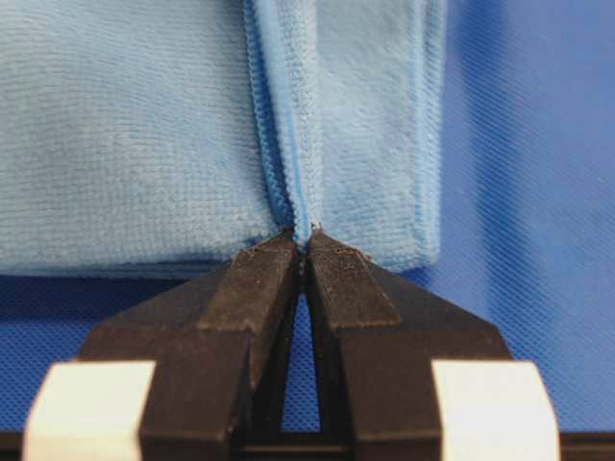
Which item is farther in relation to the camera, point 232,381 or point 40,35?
point 40,35

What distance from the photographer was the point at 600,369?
16.2 centimetres

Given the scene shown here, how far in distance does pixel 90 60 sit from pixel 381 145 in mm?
83

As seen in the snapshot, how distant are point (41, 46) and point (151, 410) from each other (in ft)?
0.432

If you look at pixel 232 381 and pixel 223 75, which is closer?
pixel 232 381

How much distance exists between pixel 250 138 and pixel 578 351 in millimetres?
105

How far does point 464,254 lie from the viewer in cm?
16.8

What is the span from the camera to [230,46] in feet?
0.569

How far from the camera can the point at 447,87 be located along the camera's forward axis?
180mm

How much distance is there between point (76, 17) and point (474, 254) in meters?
0.129

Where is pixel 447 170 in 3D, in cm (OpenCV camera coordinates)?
(4.3, -1.6, 17.4)

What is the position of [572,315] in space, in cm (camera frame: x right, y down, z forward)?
(7.5, 2.4, 16.5)

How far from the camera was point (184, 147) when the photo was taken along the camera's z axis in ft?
0.536

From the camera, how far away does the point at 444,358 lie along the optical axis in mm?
73

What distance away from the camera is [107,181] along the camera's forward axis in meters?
0.160

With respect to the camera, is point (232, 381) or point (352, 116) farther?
point (352, 116)

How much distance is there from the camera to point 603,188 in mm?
173

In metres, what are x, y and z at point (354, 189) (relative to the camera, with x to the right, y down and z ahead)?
(0.016, -0.010, 0.169)

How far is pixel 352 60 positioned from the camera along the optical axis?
0.176m

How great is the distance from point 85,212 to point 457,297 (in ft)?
0.336

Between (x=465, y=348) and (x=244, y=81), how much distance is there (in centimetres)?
11.7
